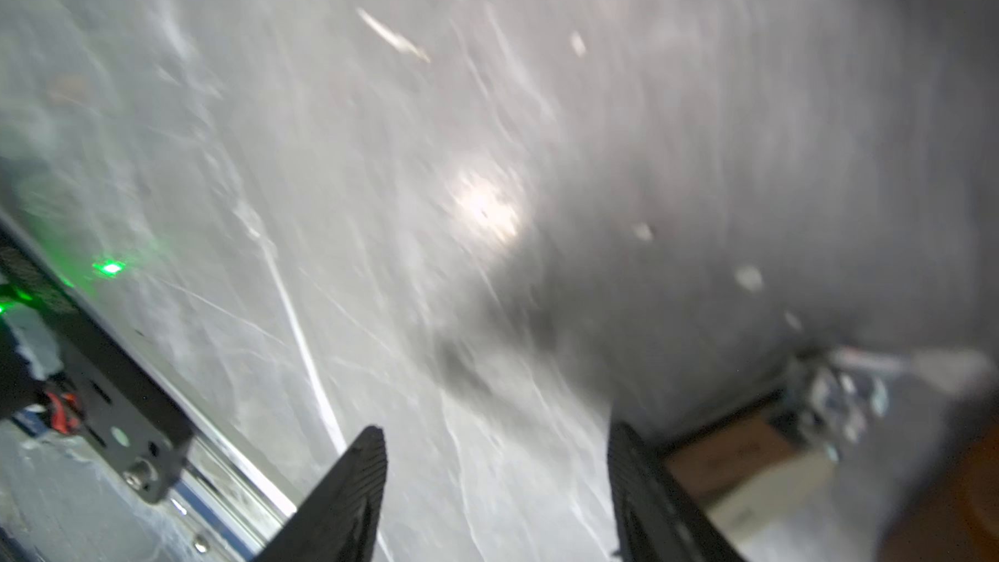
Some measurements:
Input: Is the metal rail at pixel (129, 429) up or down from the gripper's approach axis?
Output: Down.
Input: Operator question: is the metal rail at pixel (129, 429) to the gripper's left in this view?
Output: Yes.
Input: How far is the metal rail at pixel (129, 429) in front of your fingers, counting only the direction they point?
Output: 51mm.
